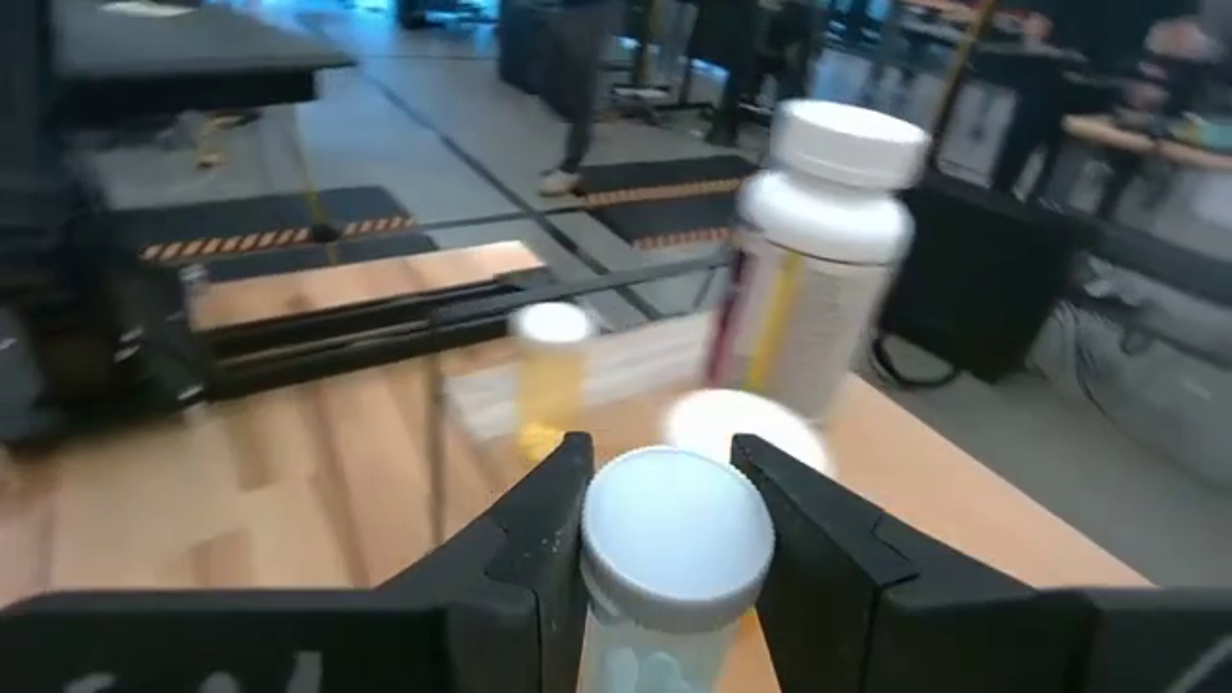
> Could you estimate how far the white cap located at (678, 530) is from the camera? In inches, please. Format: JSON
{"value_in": 3.2}
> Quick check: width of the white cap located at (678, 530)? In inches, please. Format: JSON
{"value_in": 1.0}
